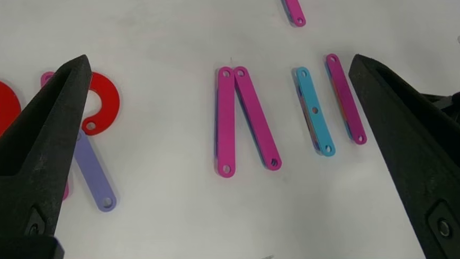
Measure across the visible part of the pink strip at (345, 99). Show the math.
Actual span ≈ 12.8 cm
Edges: (330, 53), (360, 144)
Span in pixels = √((360 − 330)² + (144 − 53)²) = 96 px
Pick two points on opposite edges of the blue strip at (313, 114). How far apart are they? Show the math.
Actual span ≈ 11.6 cm
Edges: (298, 68), (327, 155)
Span in pixels = √((327 − 298)² + (155 − 68)²) = 92 px
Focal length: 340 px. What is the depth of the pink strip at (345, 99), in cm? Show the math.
Distance from the camera = focal length × actual span / span in pixels = 340 × 12.8 / 96 = 45.3 cm
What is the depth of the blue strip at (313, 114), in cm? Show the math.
Distance from the camera = focal length × actual span / span in pixels = 340 × 11.6 / 92 = 42.9 cm
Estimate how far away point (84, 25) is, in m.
0.386
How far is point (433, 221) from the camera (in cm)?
8.1
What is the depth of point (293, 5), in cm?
49.1
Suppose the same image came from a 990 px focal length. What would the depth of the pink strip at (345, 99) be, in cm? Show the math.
Distance from the camera = focal length × actual span / span in pixels = 990 × 12.8 / 96 = 132.0 cm
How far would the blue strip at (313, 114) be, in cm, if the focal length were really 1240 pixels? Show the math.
Distance from the camera = focal length × actual span / span in pixels = 1240 × 11.6 / 92 = 156.3 cm
